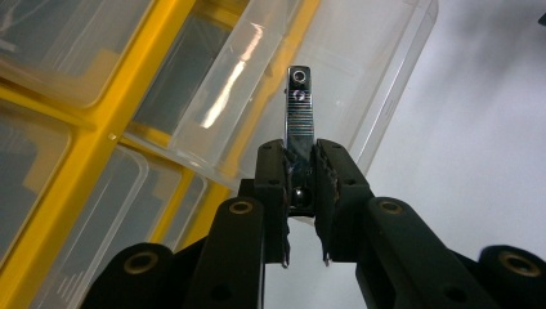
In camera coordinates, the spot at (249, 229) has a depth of 6.4 centimeters.
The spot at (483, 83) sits 31.4 centimeters from the camera.
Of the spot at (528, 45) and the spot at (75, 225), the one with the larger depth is the spot at (528, 45).
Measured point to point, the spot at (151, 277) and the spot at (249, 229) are 2.2 centimeters apart.
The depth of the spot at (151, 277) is 5.3 centimeters.
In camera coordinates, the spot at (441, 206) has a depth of 29.5 centimeters.
